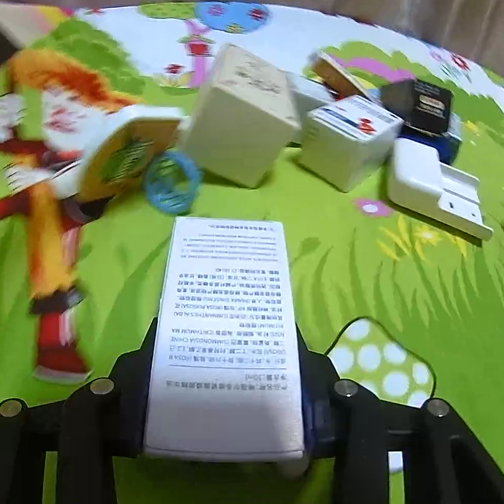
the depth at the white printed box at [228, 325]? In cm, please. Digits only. 9.1
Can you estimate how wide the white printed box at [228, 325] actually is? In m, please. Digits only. 0.040
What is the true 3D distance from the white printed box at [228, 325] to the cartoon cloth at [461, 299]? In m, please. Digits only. 0.135
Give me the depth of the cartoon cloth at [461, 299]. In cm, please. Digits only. 13.6
